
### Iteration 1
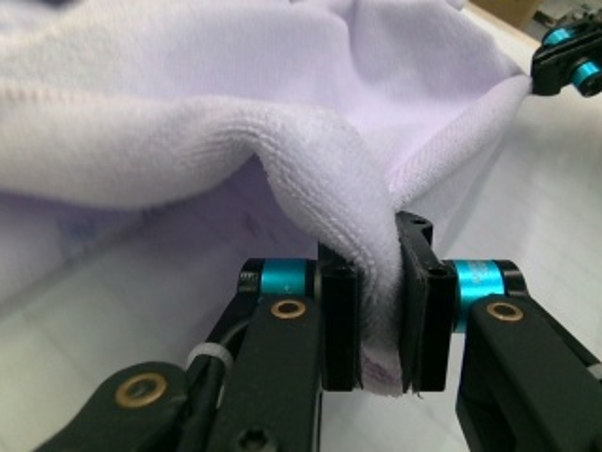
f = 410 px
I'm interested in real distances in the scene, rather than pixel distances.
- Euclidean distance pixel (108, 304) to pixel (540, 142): 10.6 in
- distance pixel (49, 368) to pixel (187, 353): 1.3 in
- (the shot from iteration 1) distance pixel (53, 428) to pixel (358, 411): 3.1 in
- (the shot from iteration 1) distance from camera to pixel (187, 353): 4.8 in

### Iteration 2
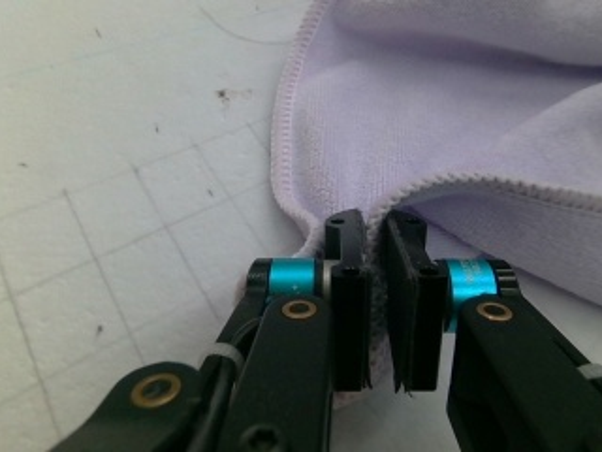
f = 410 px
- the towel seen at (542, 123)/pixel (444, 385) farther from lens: the towel seen at (542, 123)
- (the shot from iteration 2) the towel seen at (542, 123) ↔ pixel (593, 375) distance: 4.0 in

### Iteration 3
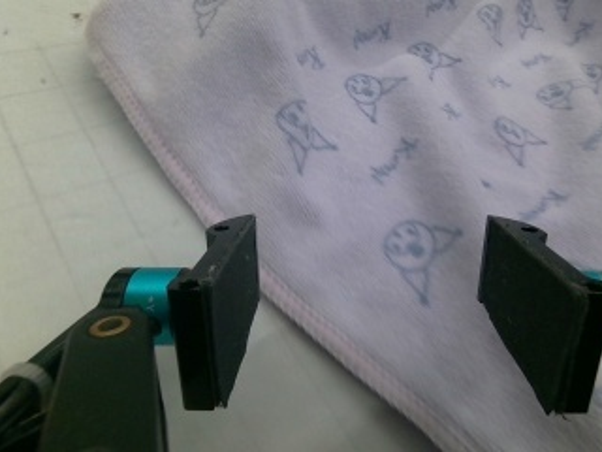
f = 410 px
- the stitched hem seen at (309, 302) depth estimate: 3.8 in
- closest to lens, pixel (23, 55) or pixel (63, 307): pixel (63, 307)
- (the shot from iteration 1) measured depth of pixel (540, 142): 10.3 in
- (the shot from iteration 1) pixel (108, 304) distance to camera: 5.0 in

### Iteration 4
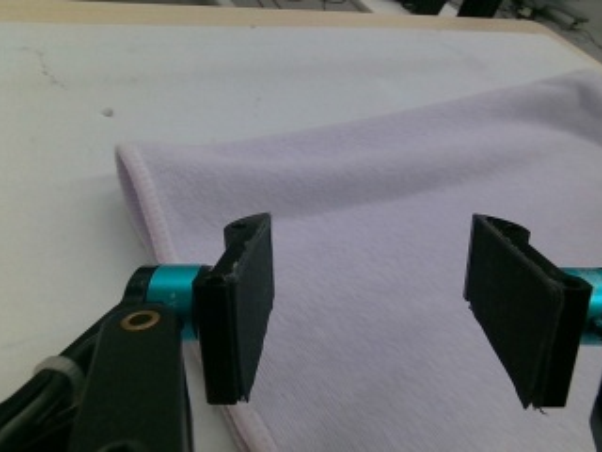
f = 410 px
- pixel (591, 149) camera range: 12.3 in
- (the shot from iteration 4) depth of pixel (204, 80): 10.0 in

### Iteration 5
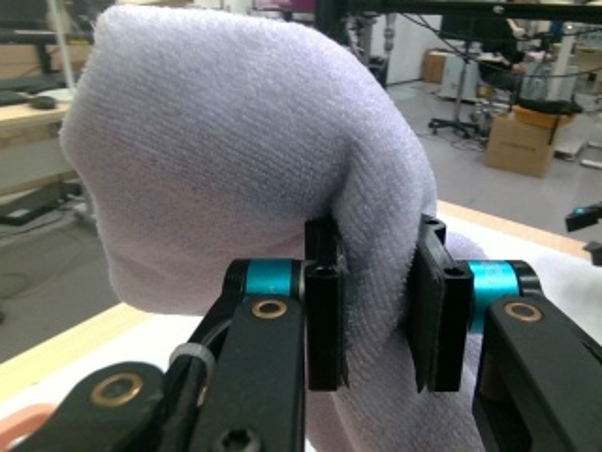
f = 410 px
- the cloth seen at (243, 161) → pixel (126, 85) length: 1.1 in
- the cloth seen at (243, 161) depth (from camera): 3.5 in
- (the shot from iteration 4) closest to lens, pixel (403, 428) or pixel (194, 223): pixel (403, 428)
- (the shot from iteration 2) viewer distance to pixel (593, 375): 2.3 in
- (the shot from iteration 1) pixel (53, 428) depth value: 4.0 in
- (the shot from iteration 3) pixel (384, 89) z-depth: 5.7 in
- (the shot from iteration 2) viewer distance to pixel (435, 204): 4.1 in
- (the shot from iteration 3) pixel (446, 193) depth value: 4.7 in
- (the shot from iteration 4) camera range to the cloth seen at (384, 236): 7.9 in
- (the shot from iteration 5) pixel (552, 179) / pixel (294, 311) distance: 124.2 in
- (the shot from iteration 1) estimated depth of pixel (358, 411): 4.8 in
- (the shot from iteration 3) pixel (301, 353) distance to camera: 4.4 in
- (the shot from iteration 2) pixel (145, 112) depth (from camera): 5.6 in
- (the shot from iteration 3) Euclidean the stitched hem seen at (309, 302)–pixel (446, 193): 2.2 in
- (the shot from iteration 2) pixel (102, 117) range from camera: 5.5 in
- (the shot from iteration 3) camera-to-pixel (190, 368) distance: 2.6 in
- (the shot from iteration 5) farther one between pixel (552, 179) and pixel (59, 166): pixel (552, 179)
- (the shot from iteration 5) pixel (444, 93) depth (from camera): 183.2 in
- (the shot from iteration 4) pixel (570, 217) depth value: 9.6 in
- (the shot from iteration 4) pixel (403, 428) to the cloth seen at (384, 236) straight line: 3.5 in
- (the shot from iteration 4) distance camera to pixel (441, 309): 7.0 in
